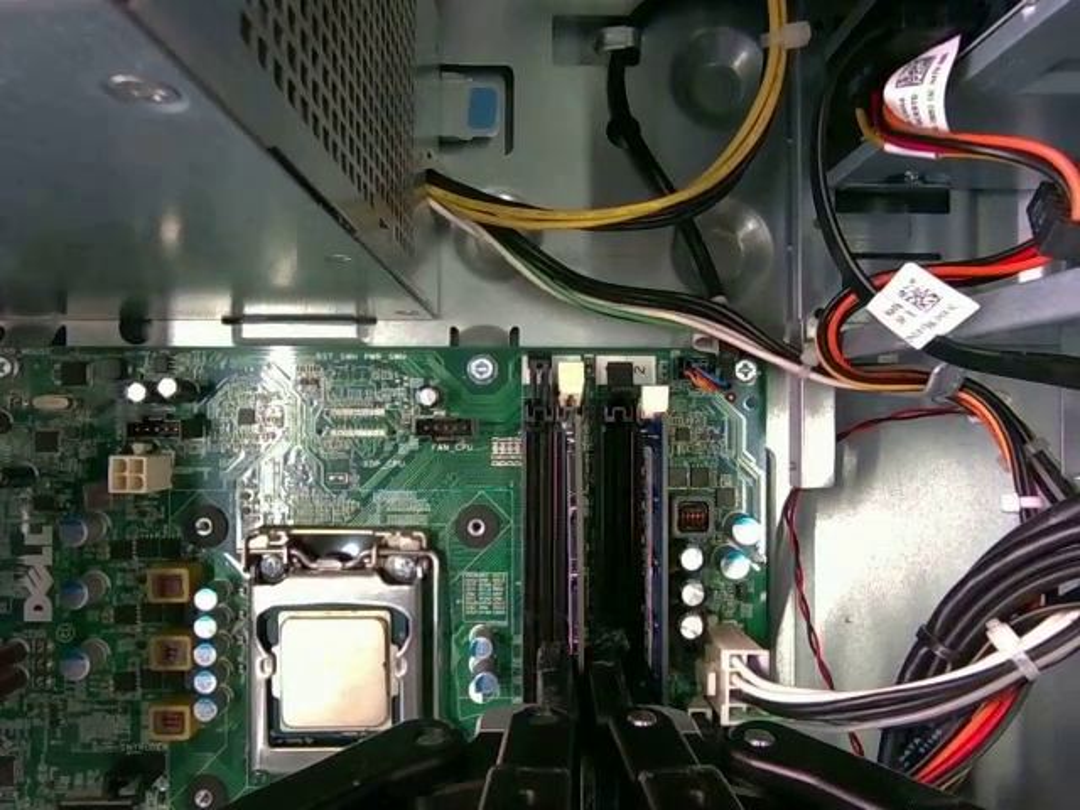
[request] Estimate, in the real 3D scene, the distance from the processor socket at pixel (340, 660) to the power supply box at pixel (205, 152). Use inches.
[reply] around 5.6 in
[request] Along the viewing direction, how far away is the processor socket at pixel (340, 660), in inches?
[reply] around 7.0 in
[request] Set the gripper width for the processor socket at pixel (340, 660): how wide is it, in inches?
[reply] around 1.2 in
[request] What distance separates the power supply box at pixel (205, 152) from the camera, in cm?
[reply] around 6.9 cm
